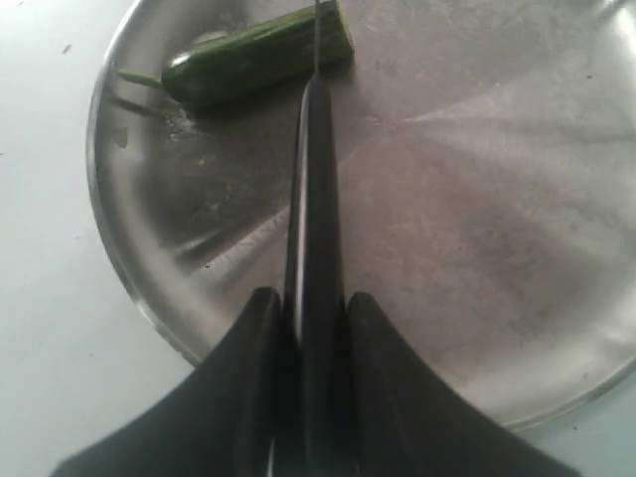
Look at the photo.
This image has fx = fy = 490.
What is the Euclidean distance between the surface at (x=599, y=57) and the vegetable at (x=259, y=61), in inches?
5.9

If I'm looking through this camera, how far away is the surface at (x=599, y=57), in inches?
8.7

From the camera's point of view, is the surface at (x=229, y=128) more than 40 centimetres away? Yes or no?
no

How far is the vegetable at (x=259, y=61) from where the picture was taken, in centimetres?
20.6

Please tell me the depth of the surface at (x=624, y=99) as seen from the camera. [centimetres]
21.2

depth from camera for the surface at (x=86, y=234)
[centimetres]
22.2

